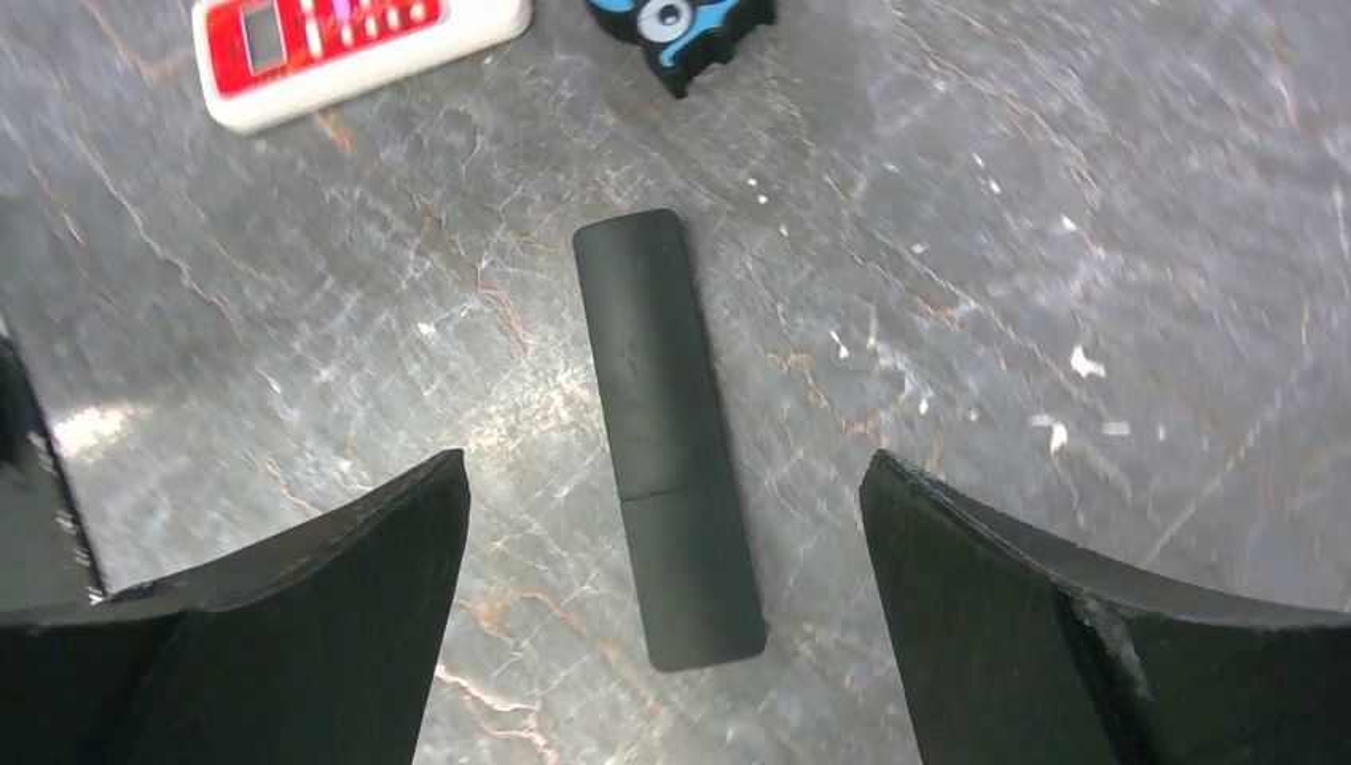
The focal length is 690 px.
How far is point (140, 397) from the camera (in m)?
0.273
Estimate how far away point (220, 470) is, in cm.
26.3
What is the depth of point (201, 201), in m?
0.278
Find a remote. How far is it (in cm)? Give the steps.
Location: (701, 614)
Endpoints: (621, 216), (711, 663)
Span in the image = √((711 − 621)² + (663 − 216)²) = 456 px
Physical span ≈ 14.9 cm
Depth = focal length × physical span / span in the image = 690 × 14.9 / 456 = 22.5 cm
